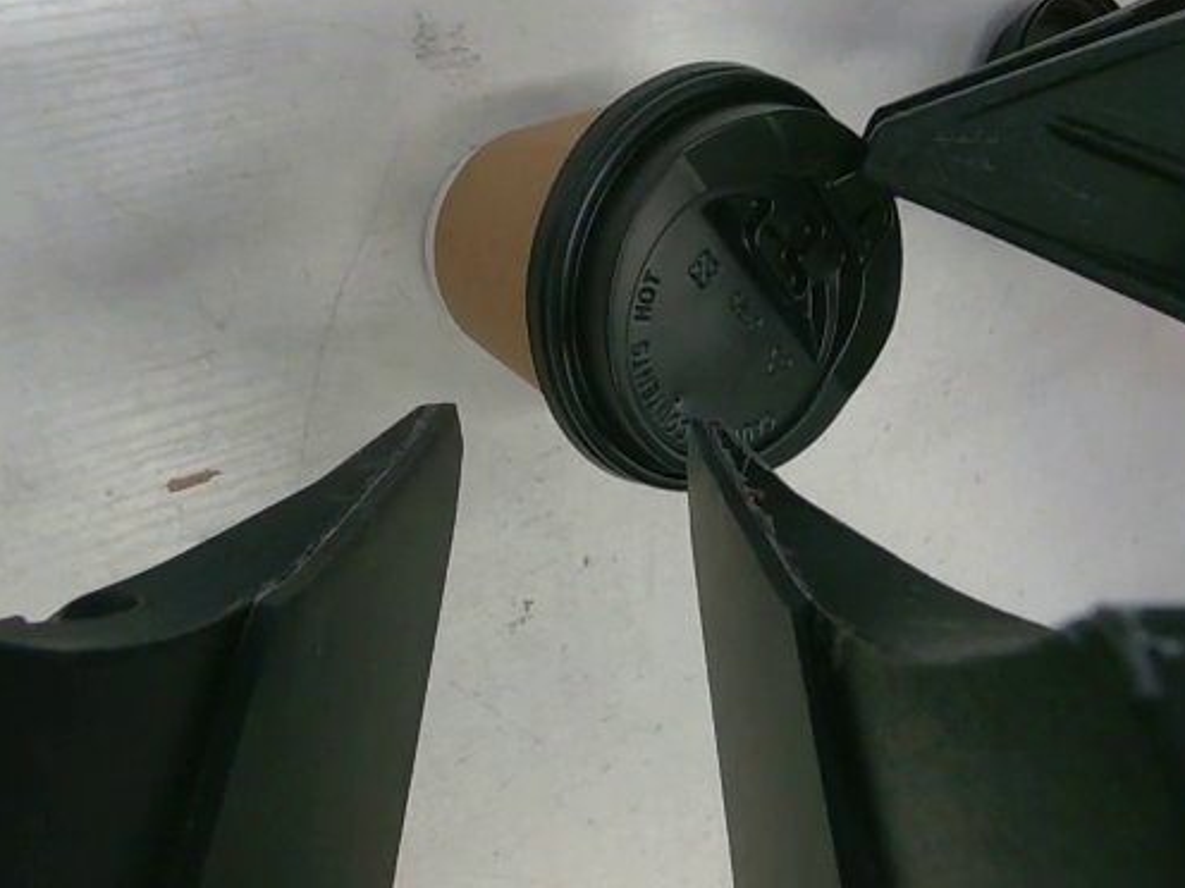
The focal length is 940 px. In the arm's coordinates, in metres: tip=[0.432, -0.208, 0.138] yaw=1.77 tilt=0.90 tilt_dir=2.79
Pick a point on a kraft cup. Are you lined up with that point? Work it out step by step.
Kraft cup: pixel (488, 208)
Spot straight below the gripper: (338, 327)
Error right in the picture ≈ 0.020 m
Error up in the picture ≈ 0.033 m
Picture right, in the arm's axes = (cos(yaw), sin(yaw)) = (cos(1.77), sin(1.77)) = (-0.198, 0.980)
Picture up, in the arm's axes = (-sin(yaw), cos(yaw)) = (-0.980, -0.198)
Move = error right × picture right + error up × picture up = 0.020 × (-0.198, 0.980) + 0.033 × (-0.980, -0.198) = (-0.036, 0.013) m
New position = tip + move = (0.432, -0.208) + (-0.036, 0.013) = (0.396, -0.195) m
Length of the move = √((-0.036)² + 0.013²) = 0.038 m
Lined up (within 0.02 m)? 0.038 ≥ 0.02, so no
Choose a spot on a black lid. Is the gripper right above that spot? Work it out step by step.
Black lid: pixel (715, 266)
Spot straight below the gripper: (338, 327)
Error right in the picture ≈ 0.041 m
Error up in the picture ≈ 0.023 m
Picture right, in the arm's axes = (cos(yaw), sin(yaw)) = (cos(1.77), sin(1.77)) = (-0.198, 0.980)
Picture up, in the arm's axes = (-sin(yaw), cos(yaw)) = (-0.980, -0.198)
Move = error right × picture right + error up × picture up = 0.041 × (-0.198, 0.980) + 0.023 × (-0.980, -0.198) = (-0.031, 0.036) m
New position = tip + move = (0.432, -0.208) + (-0.031, 0.036) = (0.401, -0.172) m
Length of the move = √((-0.031)² + 0.036²) = 0.048 m
Lined up (within 0.02 m)? 0.048 ≥ 0.02, so no
